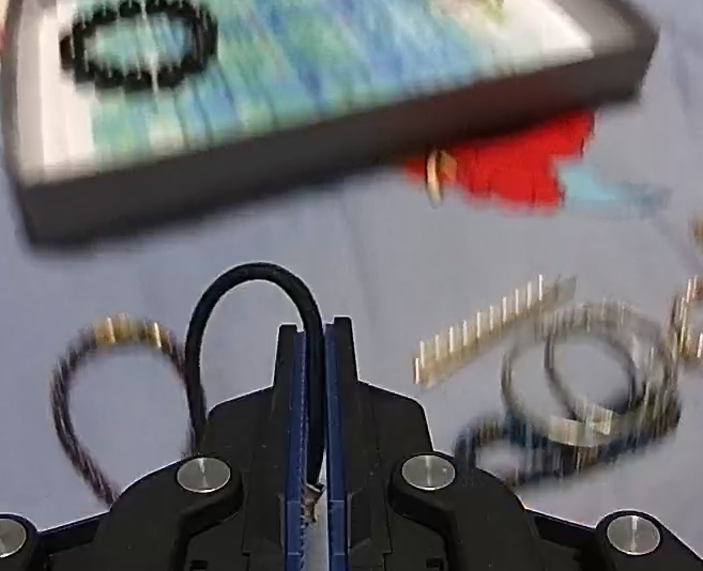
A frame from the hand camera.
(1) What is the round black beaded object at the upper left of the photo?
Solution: It is a black beaded bracelet.
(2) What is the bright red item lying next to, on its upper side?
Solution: The dark-edged tray or box
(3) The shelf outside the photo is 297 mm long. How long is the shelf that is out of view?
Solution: The shelf is 297 mm long.
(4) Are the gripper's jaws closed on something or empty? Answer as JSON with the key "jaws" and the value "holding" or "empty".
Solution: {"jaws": "holding"}
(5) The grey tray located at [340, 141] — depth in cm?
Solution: around 24.8 cm
